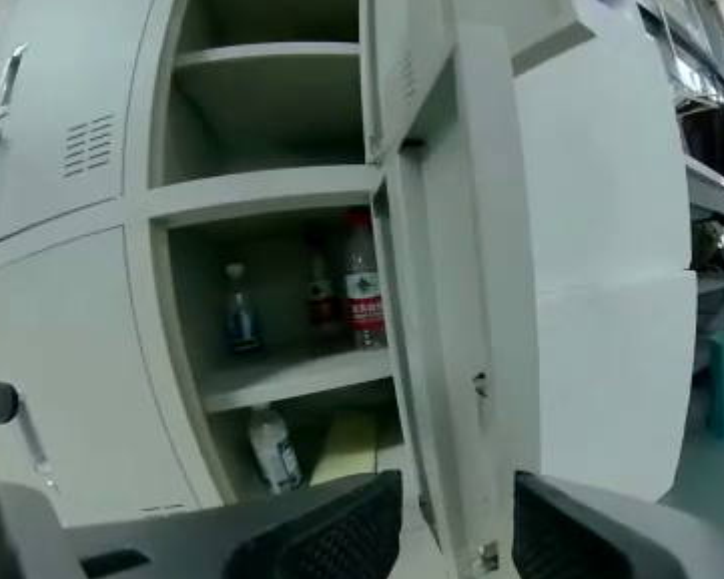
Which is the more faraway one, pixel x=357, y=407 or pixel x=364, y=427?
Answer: From the camera's viewpoint, the farther of pixel x=357, y=407 and pixel x=364, y=427 is pixel x=357, y=407.
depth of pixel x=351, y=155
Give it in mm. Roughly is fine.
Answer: Along the camera's viewing axis, pixel x=351, y=155 is 730 millimetres out.
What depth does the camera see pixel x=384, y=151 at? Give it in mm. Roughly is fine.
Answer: Measured from the camera, pixel x=384, y=151 is 310 millimetres away.
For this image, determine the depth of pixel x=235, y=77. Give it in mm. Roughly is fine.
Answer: The photo places pixel x=235, y=77 at a depth of 410 millimetres.
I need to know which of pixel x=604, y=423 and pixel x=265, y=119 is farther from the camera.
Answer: Between pixel x=604, y=423 and pixel x=265, y=119, the greater distance from the camera belongs to pixel x=265, y=119.
